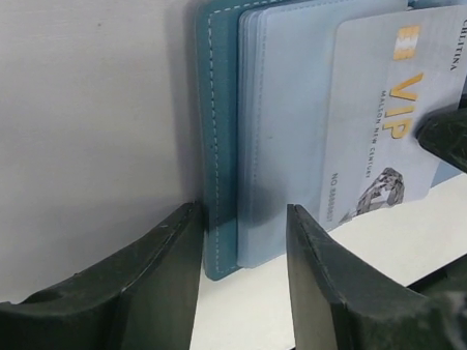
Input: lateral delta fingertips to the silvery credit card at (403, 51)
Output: 5.2 centimeters right.
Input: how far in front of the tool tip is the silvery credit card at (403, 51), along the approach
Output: 4.0 centimeters.
